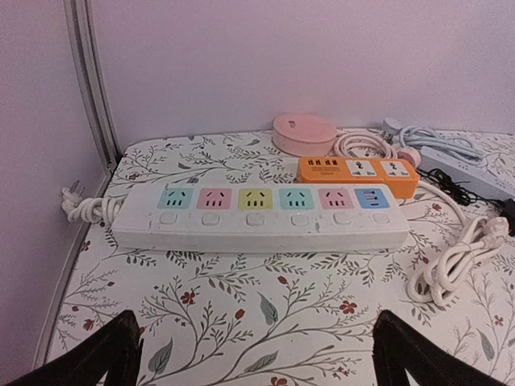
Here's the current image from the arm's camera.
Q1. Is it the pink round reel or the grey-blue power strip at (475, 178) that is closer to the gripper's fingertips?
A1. the pink round reel

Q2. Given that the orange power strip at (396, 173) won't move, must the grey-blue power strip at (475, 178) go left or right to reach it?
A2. left

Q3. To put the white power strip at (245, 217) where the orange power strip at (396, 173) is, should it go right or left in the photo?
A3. right

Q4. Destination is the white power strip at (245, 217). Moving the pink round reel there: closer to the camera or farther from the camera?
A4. closer

